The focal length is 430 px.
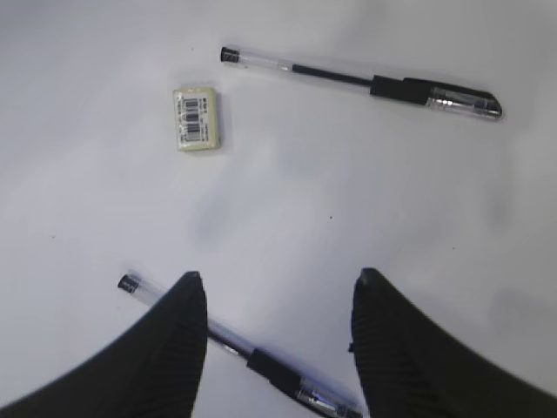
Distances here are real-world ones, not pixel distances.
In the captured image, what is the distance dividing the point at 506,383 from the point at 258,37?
0.21 metres

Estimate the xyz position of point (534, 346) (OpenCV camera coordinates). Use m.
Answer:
(0.137, 0.083, 0.232)

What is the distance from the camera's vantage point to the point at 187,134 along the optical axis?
0.751 ft

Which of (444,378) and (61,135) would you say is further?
(61,135)

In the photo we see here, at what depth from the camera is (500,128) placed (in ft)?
0.76

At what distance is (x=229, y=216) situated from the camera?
0.788 ft

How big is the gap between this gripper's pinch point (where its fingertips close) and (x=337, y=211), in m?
0.12

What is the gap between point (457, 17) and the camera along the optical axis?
0.23 m

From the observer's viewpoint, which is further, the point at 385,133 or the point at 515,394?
the point at 385,133

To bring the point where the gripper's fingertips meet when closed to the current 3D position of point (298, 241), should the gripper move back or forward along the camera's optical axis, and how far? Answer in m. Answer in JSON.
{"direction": "forward", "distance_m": 0.117}

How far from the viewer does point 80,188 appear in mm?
246

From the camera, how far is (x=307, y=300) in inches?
9.38

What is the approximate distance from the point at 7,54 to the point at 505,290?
308mm

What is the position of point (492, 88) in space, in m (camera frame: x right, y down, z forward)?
(0.113, -0.056, 0.230)

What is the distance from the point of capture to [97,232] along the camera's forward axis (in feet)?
0.81

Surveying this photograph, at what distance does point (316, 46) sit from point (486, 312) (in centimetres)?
17.1

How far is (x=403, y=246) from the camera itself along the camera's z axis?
0.23 m

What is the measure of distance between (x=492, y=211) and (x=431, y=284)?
0.168ft

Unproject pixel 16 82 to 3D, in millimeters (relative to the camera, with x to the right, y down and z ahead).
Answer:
(-152, -63, 248)

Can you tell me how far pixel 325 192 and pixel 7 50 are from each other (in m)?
0.20

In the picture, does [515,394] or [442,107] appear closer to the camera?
[515,394]

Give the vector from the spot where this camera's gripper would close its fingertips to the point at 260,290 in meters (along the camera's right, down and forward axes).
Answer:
(-0.010, 0.030, 0.119)

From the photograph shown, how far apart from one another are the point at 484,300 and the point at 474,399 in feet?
0.63

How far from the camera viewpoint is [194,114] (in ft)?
0.75

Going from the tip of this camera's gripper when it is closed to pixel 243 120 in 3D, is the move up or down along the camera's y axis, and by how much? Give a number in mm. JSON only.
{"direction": "up", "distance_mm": 66}
